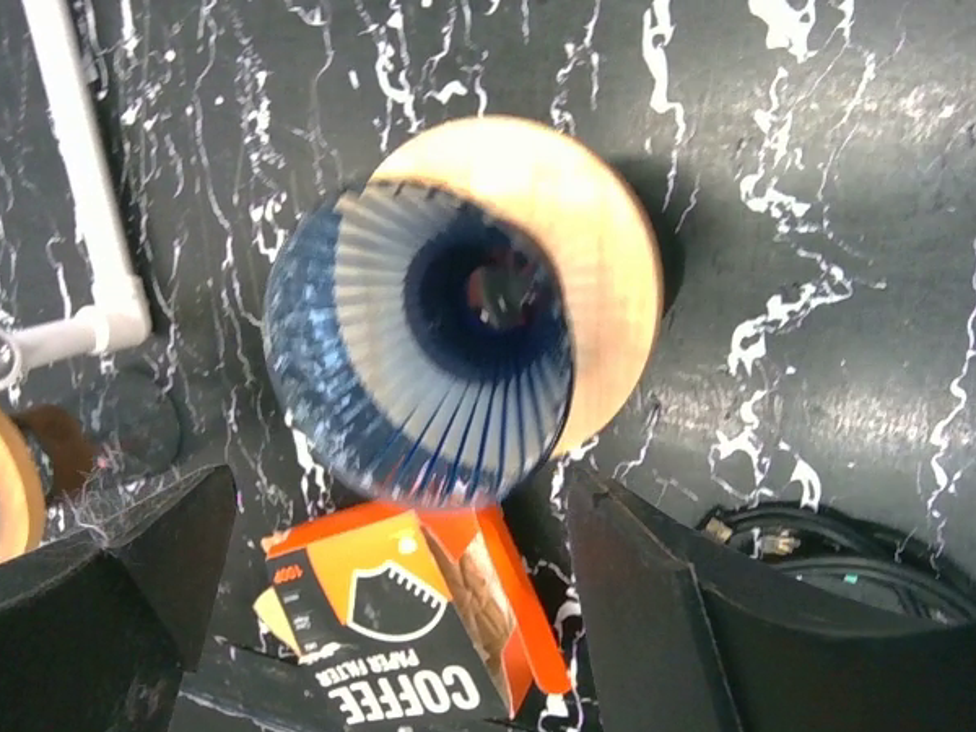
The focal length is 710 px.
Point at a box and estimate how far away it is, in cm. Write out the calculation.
Location: (399, 602)
Edges: (355, 507), (445, 718)
Size in pixels = √((445 − 355)² + (718 − 507)²) = 229 px
Physical size ≈ 13.9 cm
Depth = focal length × physical size ÷ size in pixels = 710 × 13.9 ÷ 229 = 43.1 cm
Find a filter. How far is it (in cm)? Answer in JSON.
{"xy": [418, 353], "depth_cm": 25.1}
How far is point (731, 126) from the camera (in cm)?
32.1
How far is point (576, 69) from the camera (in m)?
0.345
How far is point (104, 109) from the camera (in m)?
0.494
